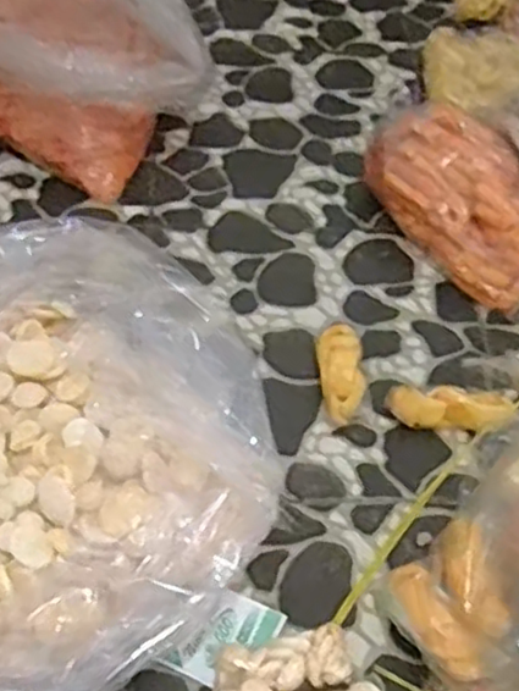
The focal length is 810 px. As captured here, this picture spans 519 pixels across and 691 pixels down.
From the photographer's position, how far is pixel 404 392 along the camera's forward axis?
87.4 centimetres

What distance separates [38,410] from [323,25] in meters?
0.887

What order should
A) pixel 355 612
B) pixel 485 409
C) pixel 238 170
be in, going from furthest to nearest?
pixel 238 170 → pixel 485 409 → pixel 355 612

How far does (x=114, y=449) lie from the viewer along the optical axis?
2.097 ft

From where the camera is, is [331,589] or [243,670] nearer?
[243,670]

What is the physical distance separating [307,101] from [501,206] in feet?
1.191

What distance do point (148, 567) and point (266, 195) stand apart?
1.988 ft

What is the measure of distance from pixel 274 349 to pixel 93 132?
35.5 cm

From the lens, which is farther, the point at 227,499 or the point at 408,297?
the point at 408,297

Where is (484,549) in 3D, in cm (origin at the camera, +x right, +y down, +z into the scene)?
(19.5, 17.7, 69.4)

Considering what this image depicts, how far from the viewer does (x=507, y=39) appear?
124.7cm

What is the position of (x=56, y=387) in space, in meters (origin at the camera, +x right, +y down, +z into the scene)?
(-0.171, 0.036, 0.679)

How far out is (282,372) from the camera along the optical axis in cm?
91.0

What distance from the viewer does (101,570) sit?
59.0 cm

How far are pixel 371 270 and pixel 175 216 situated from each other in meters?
0.254

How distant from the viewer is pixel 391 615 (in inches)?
27.97

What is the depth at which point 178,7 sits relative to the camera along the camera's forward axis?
100.8 centimetres

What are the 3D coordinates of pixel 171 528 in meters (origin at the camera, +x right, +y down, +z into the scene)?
(-0.069, 0.142, 0.619)

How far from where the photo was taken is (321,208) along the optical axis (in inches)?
42.05

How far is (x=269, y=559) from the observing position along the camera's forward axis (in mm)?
759

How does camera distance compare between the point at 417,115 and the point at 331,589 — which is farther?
the point at 417,115

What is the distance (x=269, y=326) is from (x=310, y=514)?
9.58 inches

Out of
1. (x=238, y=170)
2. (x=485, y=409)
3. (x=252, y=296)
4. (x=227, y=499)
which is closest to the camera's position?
(x=227, y=499)
